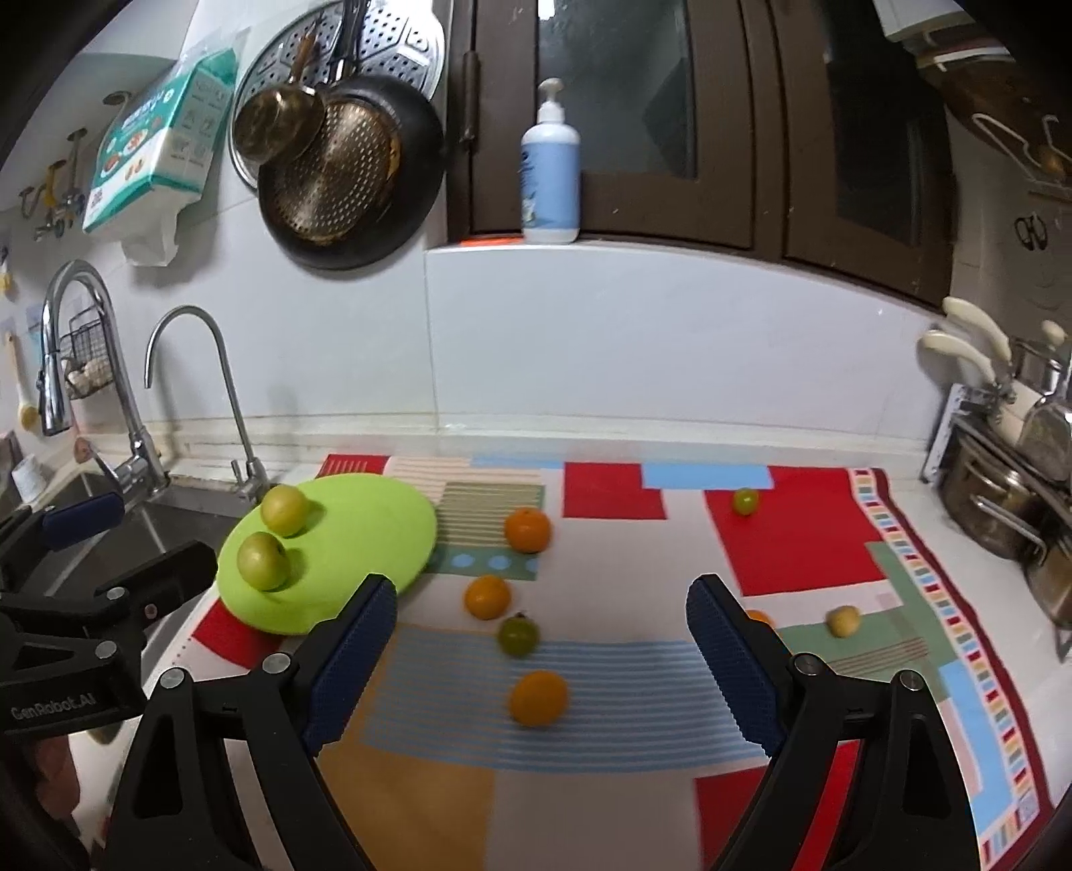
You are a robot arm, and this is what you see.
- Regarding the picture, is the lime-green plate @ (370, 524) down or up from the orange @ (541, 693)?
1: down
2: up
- 2
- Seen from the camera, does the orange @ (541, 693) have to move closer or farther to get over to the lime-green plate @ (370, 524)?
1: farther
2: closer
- 1
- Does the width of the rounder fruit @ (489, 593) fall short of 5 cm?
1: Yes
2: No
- 1
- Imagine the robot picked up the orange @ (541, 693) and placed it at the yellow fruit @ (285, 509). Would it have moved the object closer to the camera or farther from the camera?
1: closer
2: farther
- 2
